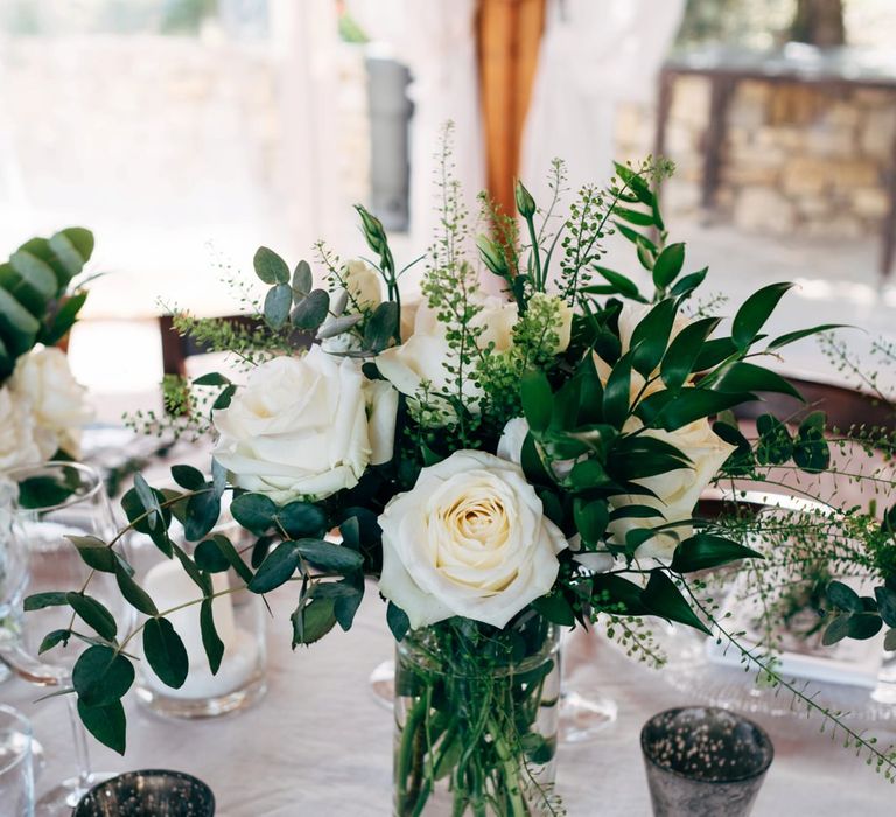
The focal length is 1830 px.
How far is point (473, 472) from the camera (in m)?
0.92
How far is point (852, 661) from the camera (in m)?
1.26
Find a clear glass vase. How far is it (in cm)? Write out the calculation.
Location: (477, 718)
Edge pixels: (456, 816), (496, 629)
Size in the image = √((496 − 456)² + (816 − 629)²) = 191 px
Real size ≈ 10.6 cm
Distance = focal length × real size ÷ size in the image = 1830 × 10.6 ÷ 191 = 101.6 cm
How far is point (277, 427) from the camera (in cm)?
92.9
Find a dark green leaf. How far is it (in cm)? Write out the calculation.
Location: (697, 406)
Edge pixels: (653, 418), (753, 395)
Size in the image = √((753 − 653)² + (418 − 395)²) = 103 px
Real size ≈ 5.1 cm
Distance = focal length × real size ÷ size in the image = 1830 × 5.1 ÷ 103 = 90.6 cm
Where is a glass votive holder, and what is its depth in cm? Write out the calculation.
Location: (229, 628)
Edge pixels: (208, 537), (208, 717)
Size in the image = 717 − 537 = 180 px
Real size ≈ 12.2 cm
Distance = focal length × real size ÷ size in the image = 1830 × 12.2 ÷ 180 = 124.0 cm
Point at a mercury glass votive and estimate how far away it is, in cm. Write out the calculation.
Location: (148, 796)
Edge pixels: (78, 803), (211, 794)
Size in the image = √((211 − 78)² + (803 − 794)²) = 133 px
Real size ≈ 7.5 cm
Distance = focal length × real size ÷ size in the image = 1830 × 7.5 ÷ 133 = 103.2 cm
